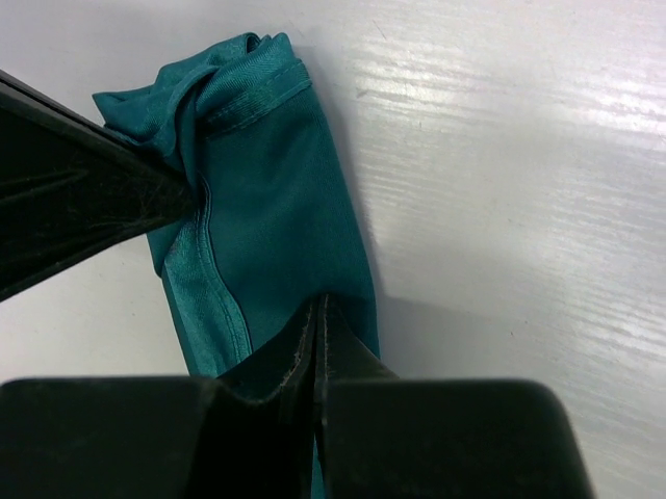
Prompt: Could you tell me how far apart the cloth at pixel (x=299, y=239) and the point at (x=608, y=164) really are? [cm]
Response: Straight line: 9.6 centimeters.

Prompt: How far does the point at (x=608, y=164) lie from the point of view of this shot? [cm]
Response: Its depth is about 11.2 centimeters.

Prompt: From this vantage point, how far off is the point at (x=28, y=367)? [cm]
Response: 24.1 centimeters or so.

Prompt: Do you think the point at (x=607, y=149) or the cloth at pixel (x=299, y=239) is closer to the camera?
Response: Pretty sure it's the point at (x=607, y=149).

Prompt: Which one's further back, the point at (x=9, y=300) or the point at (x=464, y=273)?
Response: The farther one is the point at (x=9, y=300).

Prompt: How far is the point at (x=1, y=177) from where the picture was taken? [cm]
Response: It's about 10.1 centimeters away.

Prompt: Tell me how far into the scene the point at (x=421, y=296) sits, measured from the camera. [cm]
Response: Approximately 14.1 centimeters.

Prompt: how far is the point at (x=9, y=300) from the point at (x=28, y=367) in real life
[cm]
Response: approx 4.2 centimeters

